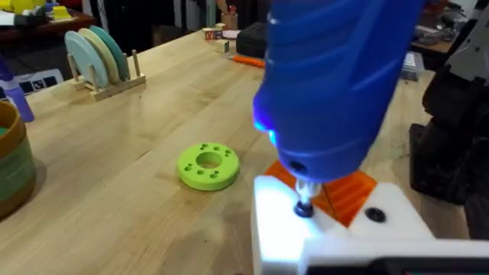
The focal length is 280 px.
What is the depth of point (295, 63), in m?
0.102
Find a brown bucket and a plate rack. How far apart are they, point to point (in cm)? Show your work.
Brown bucket: at (11, 165), depth ≈ 31.0 cm
Plate rack: at (116, 89), depth ≈ 58.4 cm
Gap across the image ≈ 13.4 cm
Depth gap = 58.4 − 31.0 = 27.4 cm
Total distance = √(gap across the image² + depth gap²) = √(13.4² + 27.4²) = 30.5 cm
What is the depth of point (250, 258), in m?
0.305
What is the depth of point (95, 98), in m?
0.554
